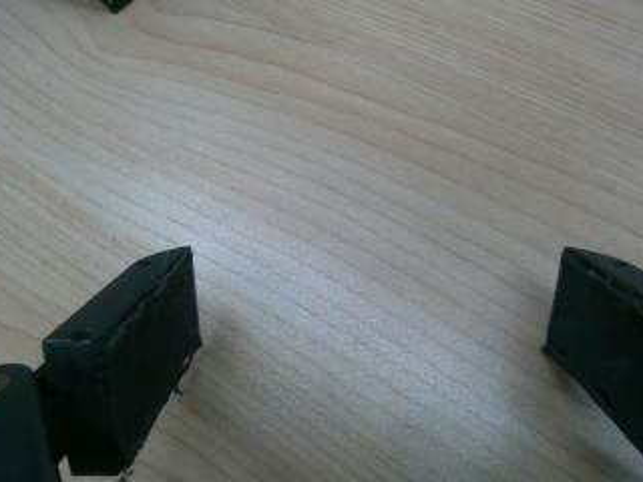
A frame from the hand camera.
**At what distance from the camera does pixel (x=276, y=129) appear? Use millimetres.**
132 millimetres

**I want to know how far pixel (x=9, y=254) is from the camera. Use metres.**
0.122 metres

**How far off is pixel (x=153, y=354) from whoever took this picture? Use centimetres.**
7.2 centimetres

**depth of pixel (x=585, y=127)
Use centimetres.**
12.3 centimetres

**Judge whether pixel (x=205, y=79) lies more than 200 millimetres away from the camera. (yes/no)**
no

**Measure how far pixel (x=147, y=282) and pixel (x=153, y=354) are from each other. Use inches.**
0.5 inches

